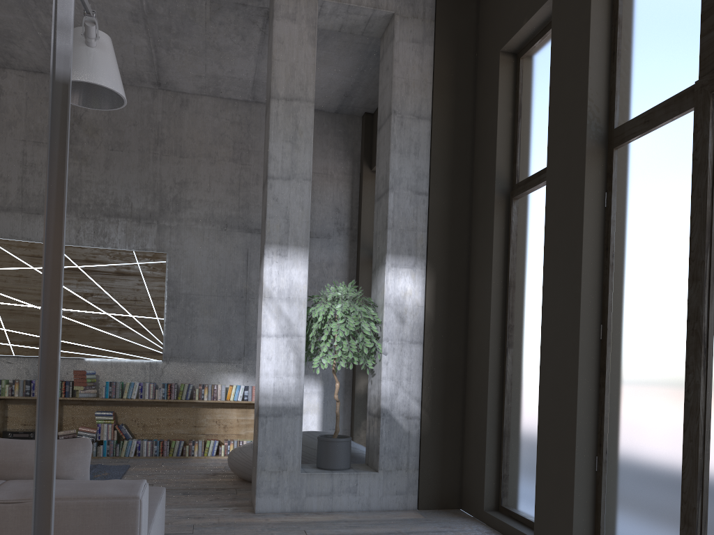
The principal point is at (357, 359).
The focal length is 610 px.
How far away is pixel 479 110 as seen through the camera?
19.4 feet

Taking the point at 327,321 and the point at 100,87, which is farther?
the point at 327,321

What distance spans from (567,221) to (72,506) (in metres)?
3.62

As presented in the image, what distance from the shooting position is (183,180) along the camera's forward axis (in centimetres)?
864

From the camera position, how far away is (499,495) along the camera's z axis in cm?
554

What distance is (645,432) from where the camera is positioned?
3.81 m

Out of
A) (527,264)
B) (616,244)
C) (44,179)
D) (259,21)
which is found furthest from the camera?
(44,179)

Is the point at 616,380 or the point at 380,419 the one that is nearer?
the point at 616,380

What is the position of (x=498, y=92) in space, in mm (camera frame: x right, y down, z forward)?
(1276, -2412, 5527)

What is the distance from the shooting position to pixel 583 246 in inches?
165

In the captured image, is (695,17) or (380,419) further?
(380,419)

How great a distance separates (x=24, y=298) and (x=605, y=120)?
723cm

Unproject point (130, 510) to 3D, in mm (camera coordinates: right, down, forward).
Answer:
(-989, 659, 2672)

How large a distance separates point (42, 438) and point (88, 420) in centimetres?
689

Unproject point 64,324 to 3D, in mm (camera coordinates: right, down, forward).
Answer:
(-3923, -464, 8200)

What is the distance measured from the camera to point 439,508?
5.94 metres

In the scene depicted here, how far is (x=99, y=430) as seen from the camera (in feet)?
26.7

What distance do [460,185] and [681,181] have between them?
2.63 m

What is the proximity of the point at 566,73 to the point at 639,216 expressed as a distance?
131 cm

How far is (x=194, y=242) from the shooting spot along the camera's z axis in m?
8.68

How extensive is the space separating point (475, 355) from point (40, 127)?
21.8ft

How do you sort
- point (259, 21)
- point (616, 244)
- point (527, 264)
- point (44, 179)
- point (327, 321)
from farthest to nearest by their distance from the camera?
1. point (44, 179)
2. point (259, 21)
3. point (327, 321)
4. point (527, 264)
5. point (616, 244)

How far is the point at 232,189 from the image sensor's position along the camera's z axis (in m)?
8.80
